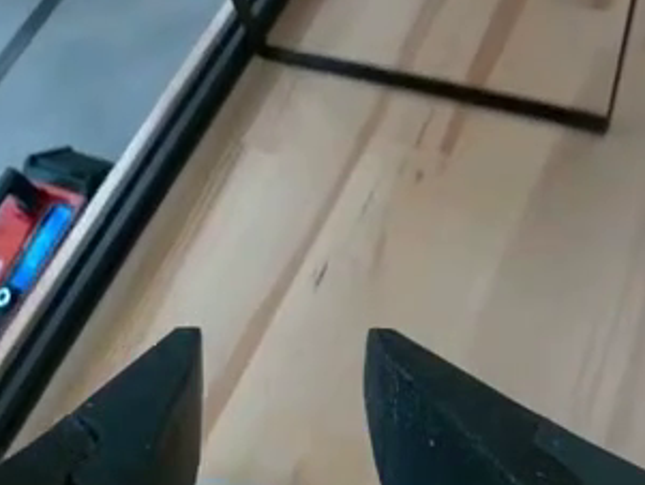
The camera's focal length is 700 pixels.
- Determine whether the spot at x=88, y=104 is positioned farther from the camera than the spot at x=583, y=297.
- Yes.
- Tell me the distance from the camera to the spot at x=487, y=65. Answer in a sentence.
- I'd estimate 39.6 centimeters.
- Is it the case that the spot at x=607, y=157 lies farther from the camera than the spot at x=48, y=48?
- No.
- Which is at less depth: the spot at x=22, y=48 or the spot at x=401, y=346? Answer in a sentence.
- The spot at x=401, y=346 is nearer.
